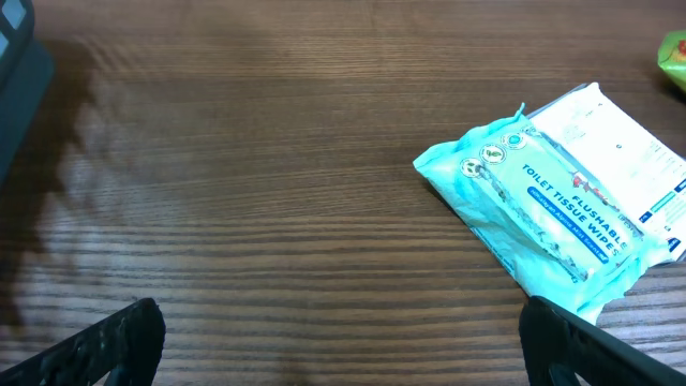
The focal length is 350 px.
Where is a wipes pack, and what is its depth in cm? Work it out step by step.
Position in the image: (572, 247)
Edge pixels: (497, 257), (586, 168)
Size in pixels = √((586 - 497)² + (257 - 168)²) = 126 px
Physical size ≈ 6.9 cm
Distance from the camera = focal length × physical size / size in pixels = 350 × 6.9 / 126 = 19.2 cm
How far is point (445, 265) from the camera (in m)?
0.205
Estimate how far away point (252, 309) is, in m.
0.186
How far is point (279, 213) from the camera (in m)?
0.214
